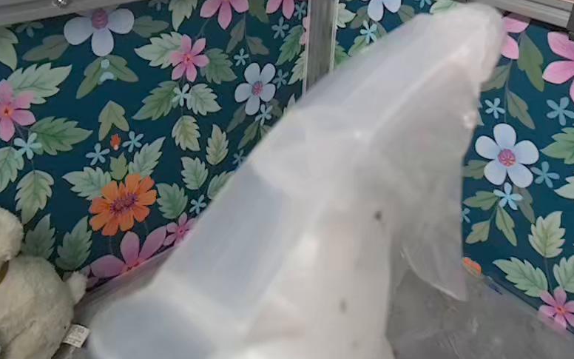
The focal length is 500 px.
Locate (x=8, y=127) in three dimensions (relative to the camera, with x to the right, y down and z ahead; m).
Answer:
(-0.325, -0.059, 0.575)

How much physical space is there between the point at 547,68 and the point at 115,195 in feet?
1.969

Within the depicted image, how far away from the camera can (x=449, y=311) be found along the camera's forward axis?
71.3 centimetres

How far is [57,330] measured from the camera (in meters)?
0.622

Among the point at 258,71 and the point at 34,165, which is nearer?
the point at 34,165

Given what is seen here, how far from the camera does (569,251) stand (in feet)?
2.233

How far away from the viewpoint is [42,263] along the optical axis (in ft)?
2.019

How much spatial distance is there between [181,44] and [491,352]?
0.559 m

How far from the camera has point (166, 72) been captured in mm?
694

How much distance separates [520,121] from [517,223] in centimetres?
14.2

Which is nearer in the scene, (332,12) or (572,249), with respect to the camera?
(572,249)

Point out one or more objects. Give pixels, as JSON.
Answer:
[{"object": "whitish trigger nozzle", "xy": [316, 232]}]

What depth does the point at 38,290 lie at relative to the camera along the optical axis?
1.959ft

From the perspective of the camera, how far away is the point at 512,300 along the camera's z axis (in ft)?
2.405

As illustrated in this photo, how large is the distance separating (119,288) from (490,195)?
544mm

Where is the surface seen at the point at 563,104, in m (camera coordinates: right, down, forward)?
(0.343, -0.090, 0.618)

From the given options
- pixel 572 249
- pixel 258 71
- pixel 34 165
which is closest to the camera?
pixel 34 165

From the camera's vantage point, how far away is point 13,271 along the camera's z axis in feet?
1.884
